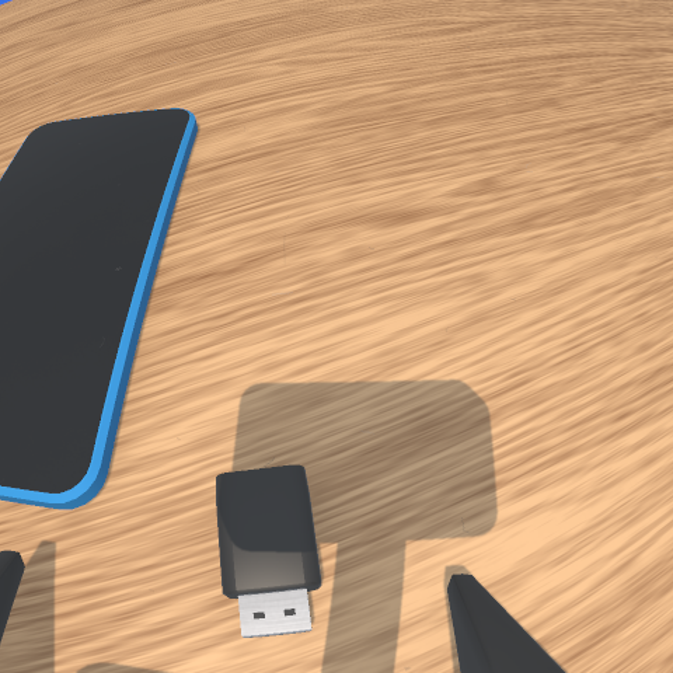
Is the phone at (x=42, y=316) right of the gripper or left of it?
Left
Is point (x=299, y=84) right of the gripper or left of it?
Right
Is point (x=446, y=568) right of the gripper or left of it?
Right
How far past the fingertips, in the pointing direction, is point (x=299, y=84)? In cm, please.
17.6 centimetres
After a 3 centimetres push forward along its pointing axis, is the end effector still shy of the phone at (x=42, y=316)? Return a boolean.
True
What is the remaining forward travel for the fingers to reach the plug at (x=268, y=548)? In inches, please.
0.2 inches
